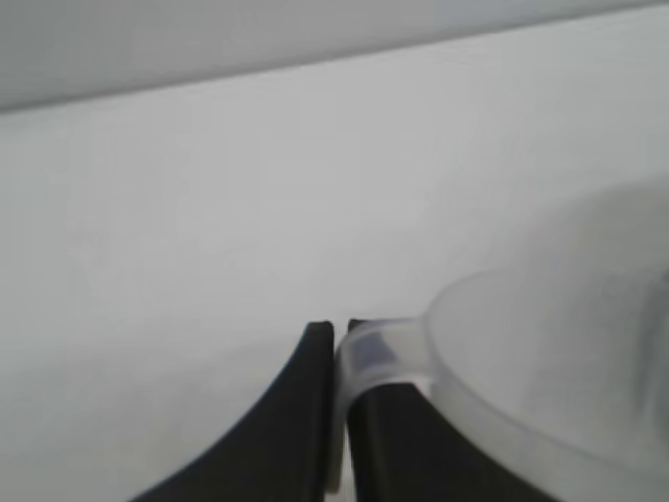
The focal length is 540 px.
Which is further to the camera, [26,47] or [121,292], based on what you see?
[26,47]

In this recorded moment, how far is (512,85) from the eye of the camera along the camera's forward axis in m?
0.35

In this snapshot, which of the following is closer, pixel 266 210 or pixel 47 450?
pixel 47 450

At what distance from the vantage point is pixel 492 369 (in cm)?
21.6

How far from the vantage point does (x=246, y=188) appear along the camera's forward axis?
295 millimetres

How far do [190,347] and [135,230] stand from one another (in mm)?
82

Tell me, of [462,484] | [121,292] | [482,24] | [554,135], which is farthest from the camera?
[482,24]

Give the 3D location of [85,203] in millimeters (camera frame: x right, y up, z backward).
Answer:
(-134, 18, -285)

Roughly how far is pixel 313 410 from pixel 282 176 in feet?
0.75

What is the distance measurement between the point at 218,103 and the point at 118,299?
0.17 meters

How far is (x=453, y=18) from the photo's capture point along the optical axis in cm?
42.5

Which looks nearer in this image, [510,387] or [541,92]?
[510,387]

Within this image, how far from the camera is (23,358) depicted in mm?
215

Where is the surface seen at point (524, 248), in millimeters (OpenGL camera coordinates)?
(87, -5, -256)

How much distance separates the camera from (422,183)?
0.959 ft

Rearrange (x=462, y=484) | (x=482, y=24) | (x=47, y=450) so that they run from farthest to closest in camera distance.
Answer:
(x=482, y=24)
(x=47, y=450)
(x=462, y=484)

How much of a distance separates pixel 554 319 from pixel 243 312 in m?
0.13

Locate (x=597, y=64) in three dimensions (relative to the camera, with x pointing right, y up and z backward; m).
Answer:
(0.170, 0.115, -0.361)

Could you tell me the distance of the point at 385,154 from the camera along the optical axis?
31.2cm

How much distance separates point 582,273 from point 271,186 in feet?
0.53

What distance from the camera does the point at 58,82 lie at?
1.233 feet

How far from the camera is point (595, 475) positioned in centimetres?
18.9

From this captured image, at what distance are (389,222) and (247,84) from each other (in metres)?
0.17
